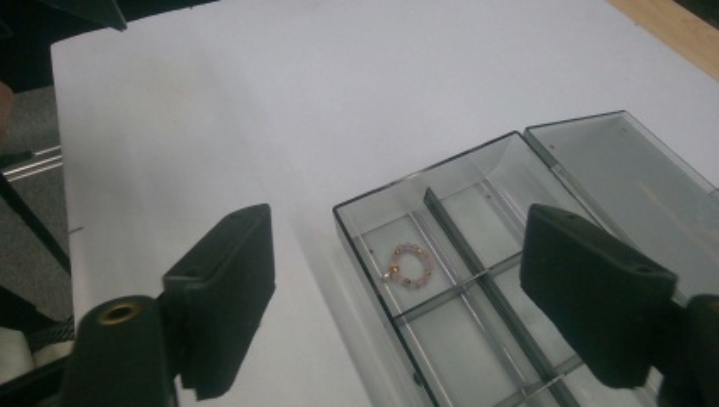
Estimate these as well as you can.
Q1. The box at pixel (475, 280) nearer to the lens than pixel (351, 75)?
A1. yes

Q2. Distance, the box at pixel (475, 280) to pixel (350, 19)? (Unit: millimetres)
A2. 272 mm

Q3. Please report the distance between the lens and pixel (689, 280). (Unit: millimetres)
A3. 221 mm

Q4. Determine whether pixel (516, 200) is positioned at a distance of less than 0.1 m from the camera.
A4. no

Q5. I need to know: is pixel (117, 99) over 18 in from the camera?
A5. no

